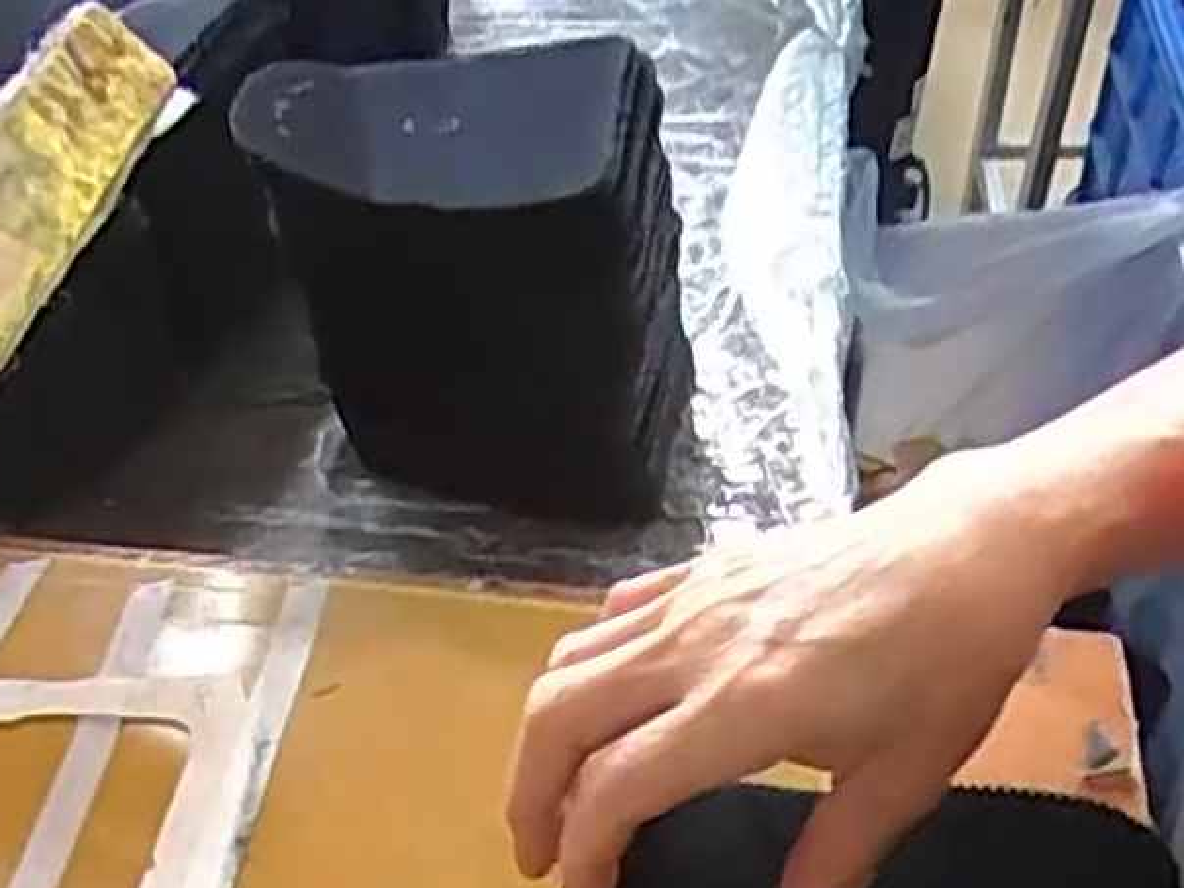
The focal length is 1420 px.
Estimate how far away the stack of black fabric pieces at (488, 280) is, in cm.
58.7
